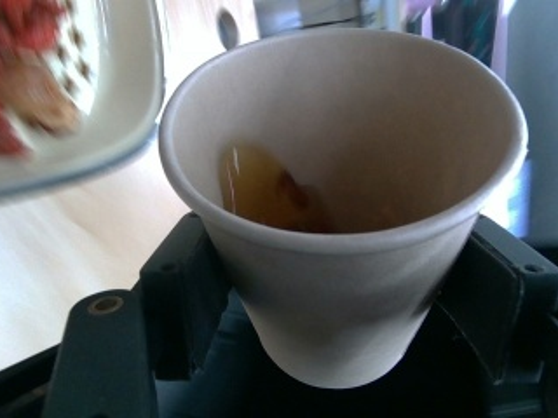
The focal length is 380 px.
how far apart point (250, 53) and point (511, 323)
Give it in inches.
3.0 in.
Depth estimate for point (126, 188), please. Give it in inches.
12.3 in.
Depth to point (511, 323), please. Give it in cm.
6.7 cm.
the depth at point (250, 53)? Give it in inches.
3.3 in.
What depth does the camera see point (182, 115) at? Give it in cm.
7.1 cm.
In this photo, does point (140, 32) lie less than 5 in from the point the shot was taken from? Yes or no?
No.
